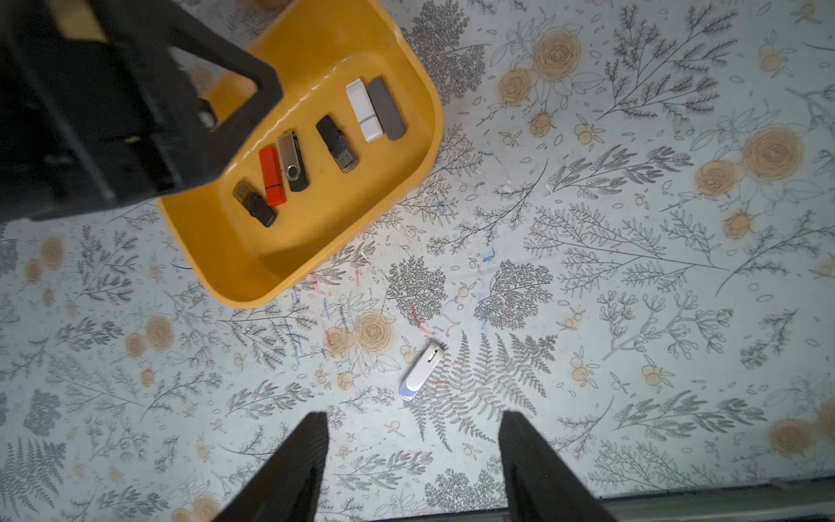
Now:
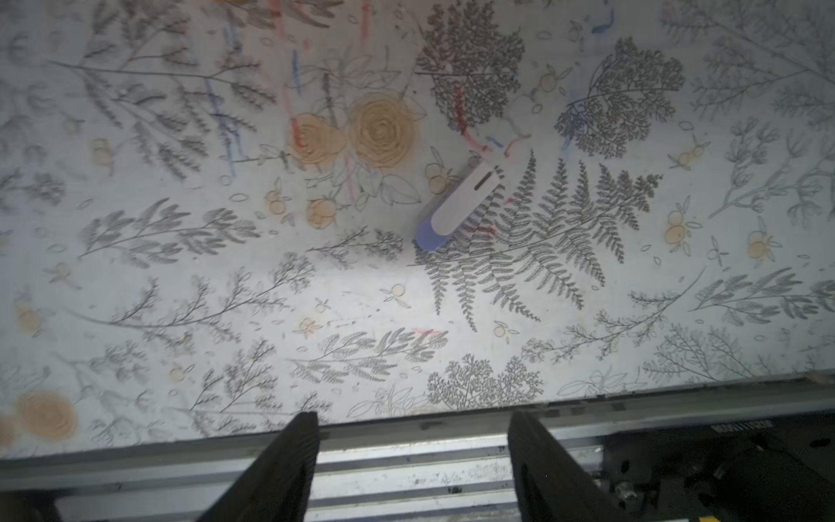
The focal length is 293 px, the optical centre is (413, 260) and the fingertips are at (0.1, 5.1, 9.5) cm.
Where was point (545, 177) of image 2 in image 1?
[475, 346]
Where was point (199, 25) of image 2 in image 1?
[280, 294]
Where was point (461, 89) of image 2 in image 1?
[413, 303]
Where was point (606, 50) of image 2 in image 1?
[494, 269]
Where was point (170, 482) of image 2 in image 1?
out of view
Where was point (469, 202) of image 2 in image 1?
[427, 367]
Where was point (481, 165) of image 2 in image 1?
[431, 344]
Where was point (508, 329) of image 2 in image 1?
[473, 449]
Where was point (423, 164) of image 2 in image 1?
[398, 346]
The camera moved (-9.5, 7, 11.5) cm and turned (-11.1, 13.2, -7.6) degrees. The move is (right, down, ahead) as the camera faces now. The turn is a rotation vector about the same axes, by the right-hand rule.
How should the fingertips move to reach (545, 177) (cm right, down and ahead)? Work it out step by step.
Same point in image 1: (475, 346)
Lens distortion: small
Corrected for the turn = (475, 346) rotated by (11.1, -13.2, 7.6) degrees = (398, 289)
Parallax in x = 398 - 545 = -147 px
Pixels from centre = 398 - 413 = -15 px
Depth = (focal length * move right - pixels from centre * move ahead) / parallax = (293 * (-9.5) - (-15) * 11.5) / (-147) = (-2783.5 - (-172.5)) / (-147) = -2611 / (-147) = 17.8 cm
Right of the camera: about 8.0 cm
Down from the camera: about -4.7 cm
From the fingertips = (right, down, depth) - fingertips = (8.0, -4.7, 17.8) - (0.1, 5.1, 9.5) = (7.9, -9.8, 8.3) cm
Between the fingers? no
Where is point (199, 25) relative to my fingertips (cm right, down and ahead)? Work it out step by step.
Same point in image 1: (280, 294)
Lens distortion: small, but non-square pixels can throw off triangulation
Depth by eye: about 15.6 cm
Right of the camera: about -11.5 cm
Down from the camera: about -11.7 cm
From the fingertips = (right, down, depth) - fingertips = (-11.5, -11.7, 15.6) - (0.1, 5.1, 9.5) = (-11.6, -16.8, 6.1) cm
Between the fingers? no
